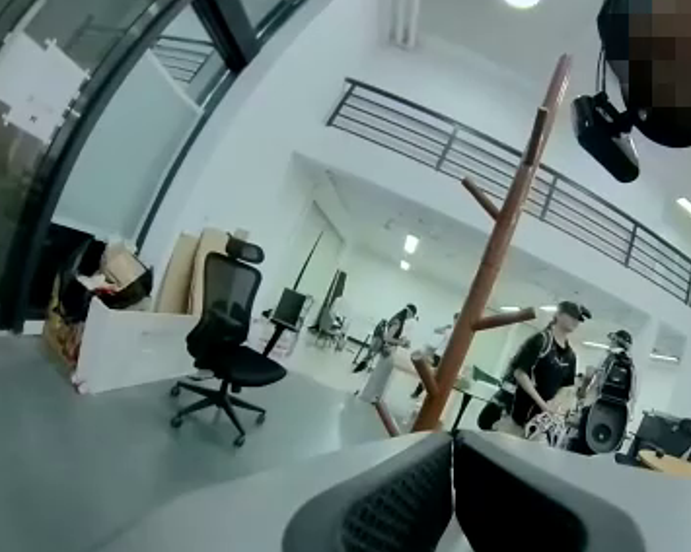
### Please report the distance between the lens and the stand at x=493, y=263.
About 0.39m from the camera.

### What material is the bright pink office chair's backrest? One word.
Black mesh, not pink.

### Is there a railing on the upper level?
Yes, a dark railing runs along the upper level.

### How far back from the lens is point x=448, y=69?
Close to 3.80m.

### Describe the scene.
A tilted, wide-angle view shows a bright indoor workspace with white walls and an upper level edged by a dark railing. A brown wooden post with pegs stands in the middle, with an office chair and cardboard to the left and several people working in the background. Two dark gripper jaws are visible at the bottom.

